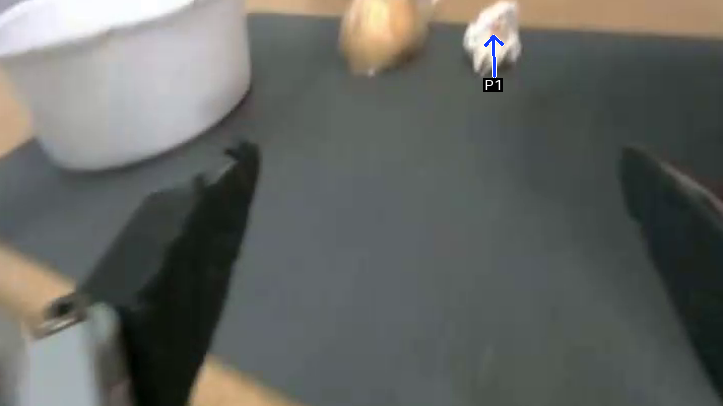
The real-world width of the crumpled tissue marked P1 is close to 5 centimetres.
